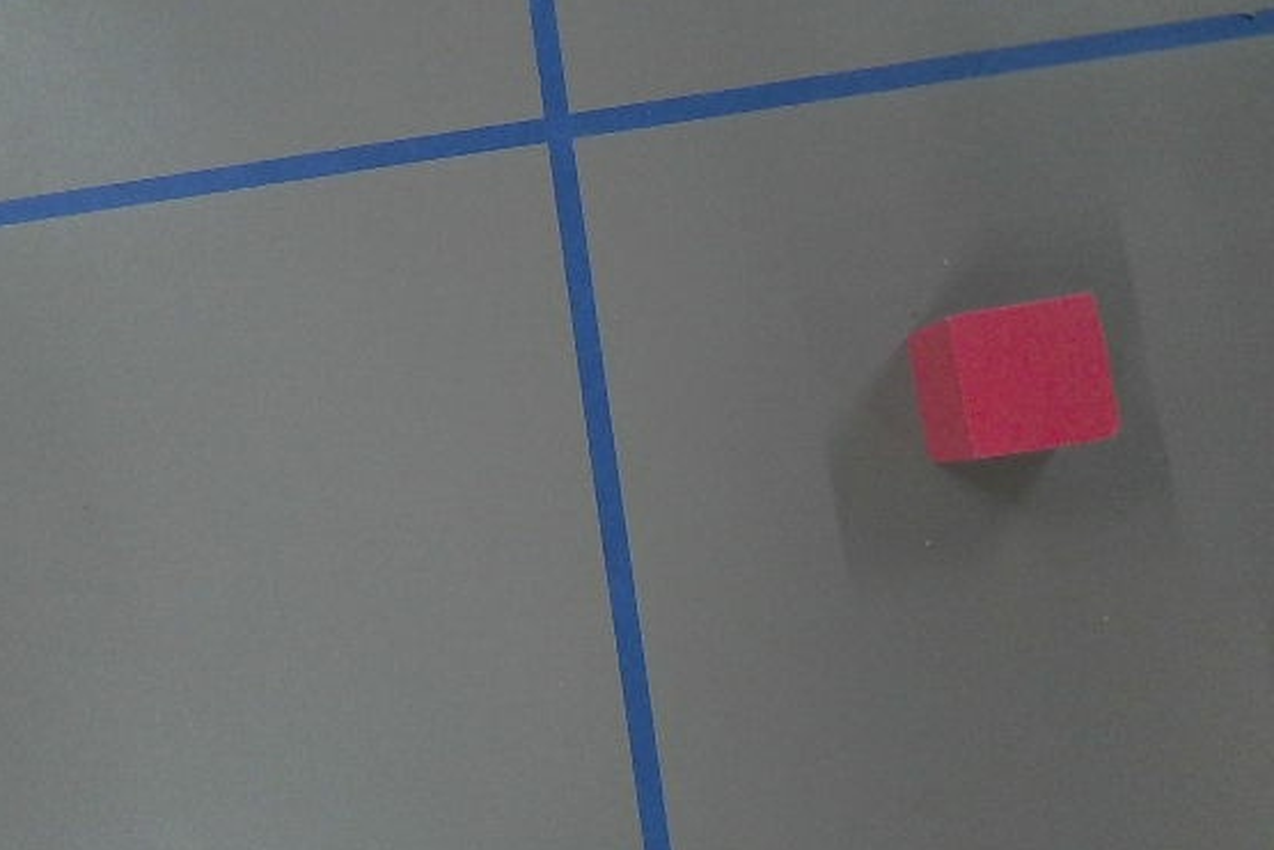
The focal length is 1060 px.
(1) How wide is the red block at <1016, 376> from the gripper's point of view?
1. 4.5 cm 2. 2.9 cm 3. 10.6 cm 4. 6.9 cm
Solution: 4
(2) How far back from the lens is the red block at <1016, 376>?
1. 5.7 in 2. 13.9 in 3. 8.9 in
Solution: 2
